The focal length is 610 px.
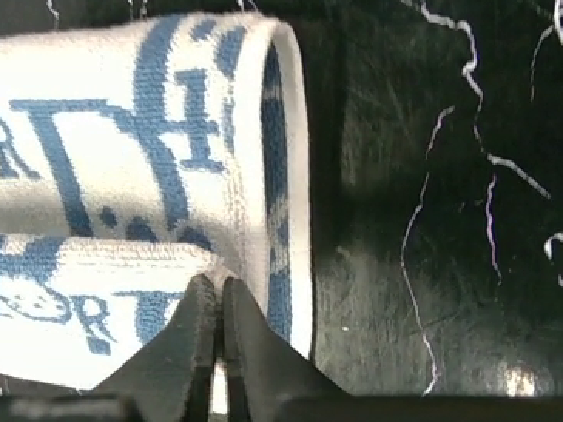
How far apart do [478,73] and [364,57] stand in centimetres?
2.9

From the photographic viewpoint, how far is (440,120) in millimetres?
161

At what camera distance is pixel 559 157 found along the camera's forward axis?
0.153 m

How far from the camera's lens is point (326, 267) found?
0.598 feet

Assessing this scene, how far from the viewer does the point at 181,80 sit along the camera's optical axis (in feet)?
0.485

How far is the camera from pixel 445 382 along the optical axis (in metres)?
0.178

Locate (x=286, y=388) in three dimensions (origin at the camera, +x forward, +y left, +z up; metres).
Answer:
(0.082, -0.001, -0.024)

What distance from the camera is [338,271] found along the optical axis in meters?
0.181

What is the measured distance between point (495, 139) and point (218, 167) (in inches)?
2.77

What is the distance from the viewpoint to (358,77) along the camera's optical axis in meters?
0.165

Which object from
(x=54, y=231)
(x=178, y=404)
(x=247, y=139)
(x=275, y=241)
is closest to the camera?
(x=178, y=404)

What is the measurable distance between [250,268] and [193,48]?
0.191 ft

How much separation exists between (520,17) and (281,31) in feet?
0.187

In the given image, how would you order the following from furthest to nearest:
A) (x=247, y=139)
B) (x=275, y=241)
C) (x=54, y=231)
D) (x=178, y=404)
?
(x=54, y=231) > (x=275, y=241) > (x=247, y=139) > (x=178, y=404)

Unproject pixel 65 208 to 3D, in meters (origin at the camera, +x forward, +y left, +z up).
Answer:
(0.184, 0.068, 0.001)

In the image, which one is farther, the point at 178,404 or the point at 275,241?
the point at 275,241

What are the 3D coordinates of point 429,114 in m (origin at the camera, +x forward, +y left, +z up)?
(0.161, -0.038, 0.025)

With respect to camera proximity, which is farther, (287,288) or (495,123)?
(287,288)

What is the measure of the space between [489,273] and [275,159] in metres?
0.065

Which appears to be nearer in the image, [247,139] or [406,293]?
[247,139]

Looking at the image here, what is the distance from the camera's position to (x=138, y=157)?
0.162m

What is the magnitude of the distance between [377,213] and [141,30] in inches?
3.22

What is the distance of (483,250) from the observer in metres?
0.165
